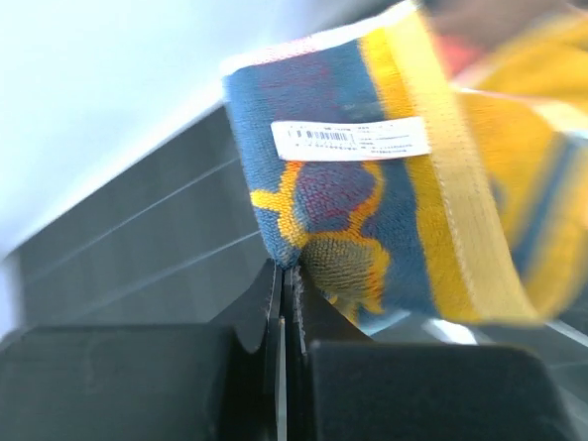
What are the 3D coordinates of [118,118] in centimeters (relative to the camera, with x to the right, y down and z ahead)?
(-24.3, -14.2, 53.2)

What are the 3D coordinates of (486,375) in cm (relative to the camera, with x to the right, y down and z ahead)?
(1.6, 1.3, 3.2)

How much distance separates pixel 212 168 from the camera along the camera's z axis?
53.1cm

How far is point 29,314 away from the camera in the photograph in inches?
30.47

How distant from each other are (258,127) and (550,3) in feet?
0.960

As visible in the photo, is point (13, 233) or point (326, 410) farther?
point (13, 233)

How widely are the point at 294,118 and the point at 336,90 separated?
0.020 m

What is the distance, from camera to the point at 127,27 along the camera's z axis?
1.305 ft

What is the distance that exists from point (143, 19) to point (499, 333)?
462 mm

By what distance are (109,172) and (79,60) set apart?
0.836 feet

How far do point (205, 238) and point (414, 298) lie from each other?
430mm

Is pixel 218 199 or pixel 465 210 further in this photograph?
pixel 218 199

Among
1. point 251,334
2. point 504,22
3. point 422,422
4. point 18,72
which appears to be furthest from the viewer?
point 18,72

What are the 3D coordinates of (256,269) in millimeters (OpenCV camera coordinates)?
(-47, 61, 488)

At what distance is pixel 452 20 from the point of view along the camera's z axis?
0.300 meters

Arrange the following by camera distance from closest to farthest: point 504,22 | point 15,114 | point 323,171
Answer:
1. point 323,171
2. point 504,22
3. point 15,114

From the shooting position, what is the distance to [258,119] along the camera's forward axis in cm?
13.5

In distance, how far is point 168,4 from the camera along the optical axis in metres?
0.388

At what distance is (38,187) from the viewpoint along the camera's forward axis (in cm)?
63.4

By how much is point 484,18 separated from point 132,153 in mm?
513

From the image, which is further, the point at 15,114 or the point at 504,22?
the point at 15,114

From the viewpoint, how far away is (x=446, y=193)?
136 mm

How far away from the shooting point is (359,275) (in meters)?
0.132
